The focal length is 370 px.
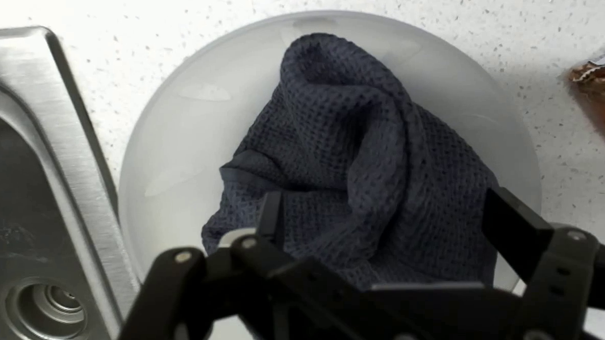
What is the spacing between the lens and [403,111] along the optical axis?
0.17 metres

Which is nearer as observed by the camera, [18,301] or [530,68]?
[530,68]

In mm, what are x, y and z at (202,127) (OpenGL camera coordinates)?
(-62, 27, -236)

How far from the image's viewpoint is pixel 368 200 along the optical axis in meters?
0.17

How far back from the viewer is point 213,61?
0.23m

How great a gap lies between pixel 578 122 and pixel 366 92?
0.563 feet

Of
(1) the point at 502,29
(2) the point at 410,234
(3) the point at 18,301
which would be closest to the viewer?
(2) the point at 410,234

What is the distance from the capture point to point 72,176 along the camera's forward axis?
267 millimetres

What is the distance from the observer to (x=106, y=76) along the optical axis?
0.813 ft

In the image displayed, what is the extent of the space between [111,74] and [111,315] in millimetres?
191

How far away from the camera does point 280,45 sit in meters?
0.23

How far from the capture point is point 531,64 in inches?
9.19

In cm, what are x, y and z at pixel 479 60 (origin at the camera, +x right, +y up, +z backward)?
(11.2, 6.9, -23.4)

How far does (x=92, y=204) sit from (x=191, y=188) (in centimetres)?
8.4

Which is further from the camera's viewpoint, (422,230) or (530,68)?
(530,68)

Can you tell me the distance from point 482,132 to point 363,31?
0.345ft

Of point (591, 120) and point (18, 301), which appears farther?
point (18, 301)

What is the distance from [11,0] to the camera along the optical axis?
9.17 inches

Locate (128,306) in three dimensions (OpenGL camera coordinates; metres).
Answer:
(-0.139, -0.109, -0.305)

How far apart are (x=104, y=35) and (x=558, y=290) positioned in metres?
0.26

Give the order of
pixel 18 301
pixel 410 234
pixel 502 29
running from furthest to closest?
pixel 18 301
pixel 502 29
pixel 410 234

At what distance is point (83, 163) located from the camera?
10.38 inches

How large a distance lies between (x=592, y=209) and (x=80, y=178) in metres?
0.37
